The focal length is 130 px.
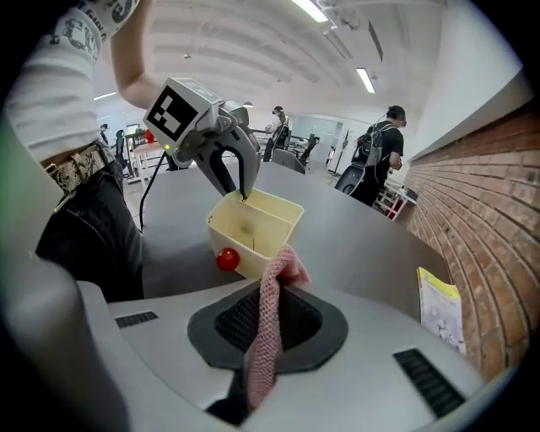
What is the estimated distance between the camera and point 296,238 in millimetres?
295

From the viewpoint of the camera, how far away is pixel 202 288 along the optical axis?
16.7 cm

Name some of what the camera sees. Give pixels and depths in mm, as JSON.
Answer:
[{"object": "pink cloth", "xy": [267, 330], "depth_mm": 74}, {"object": "box", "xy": [252, 224], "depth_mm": 213}]

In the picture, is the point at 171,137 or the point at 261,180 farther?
the point at 261,180

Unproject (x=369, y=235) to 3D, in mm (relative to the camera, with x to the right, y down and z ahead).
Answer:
(304, 68, 343)

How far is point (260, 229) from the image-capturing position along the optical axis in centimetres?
21.1

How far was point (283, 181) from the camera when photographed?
0.608 m

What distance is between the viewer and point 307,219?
1.204 ft

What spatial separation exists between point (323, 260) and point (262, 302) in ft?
0.675

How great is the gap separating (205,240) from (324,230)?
0.298m

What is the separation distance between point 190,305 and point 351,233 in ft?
1.362

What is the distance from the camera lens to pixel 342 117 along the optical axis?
3616 mm

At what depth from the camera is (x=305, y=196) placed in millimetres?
506

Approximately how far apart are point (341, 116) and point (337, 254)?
5526mm

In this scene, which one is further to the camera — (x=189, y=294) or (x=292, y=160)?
(x=292, y=160)

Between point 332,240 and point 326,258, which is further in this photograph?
point 332,240

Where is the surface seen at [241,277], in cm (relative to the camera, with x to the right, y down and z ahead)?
(-5.2, 10.5, 19.5)

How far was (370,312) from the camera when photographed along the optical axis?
0.155m
